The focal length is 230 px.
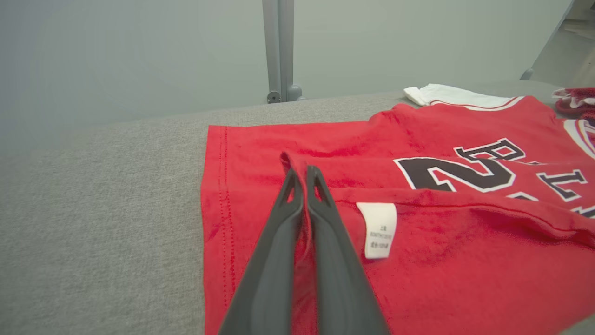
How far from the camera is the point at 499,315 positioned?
113mm

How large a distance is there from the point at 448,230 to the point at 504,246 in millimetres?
38

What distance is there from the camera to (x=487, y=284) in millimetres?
124

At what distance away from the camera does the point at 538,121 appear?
0.270 metres

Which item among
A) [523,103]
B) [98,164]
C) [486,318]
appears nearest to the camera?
[486,318]

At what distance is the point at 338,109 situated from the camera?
300mm

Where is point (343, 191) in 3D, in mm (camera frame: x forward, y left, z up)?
(147, -30, -21)

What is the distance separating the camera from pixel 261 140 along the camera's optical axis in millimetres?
215

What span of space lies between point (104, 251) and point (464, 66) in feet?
3.224

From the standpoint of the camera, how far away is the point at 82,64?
0.455 metres

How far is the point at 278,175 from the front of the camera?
176 millimetres

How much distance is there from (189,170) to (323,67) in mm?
525

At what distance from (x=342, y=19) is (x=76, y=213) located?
0.612m

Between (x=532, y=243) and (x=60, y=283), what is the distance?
0.292 meters

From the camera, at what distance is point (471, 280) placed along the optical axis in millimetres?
126

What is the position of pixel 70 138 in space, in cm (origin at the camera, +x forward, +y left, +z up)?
(23.5, 24.4, 2.3)

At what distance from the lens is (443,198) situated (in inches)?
5.84

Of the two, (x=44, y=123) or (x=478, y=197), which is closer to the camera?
(x=478, y=197)

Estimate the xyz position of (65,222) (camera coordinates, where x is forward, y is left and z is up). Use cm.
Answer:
(15.3, 16.4, -4.4)

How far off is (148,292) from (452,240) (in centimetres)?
18.2

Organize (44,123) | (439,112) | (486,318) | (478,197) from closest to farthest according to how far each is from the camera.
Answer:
(486,318)
(478,197)
(439,112)
(44,123)

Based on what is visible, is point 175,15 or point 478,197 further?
point 175,15

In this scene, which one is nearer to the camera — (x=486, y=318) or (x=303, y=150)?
(x=486, y=318)
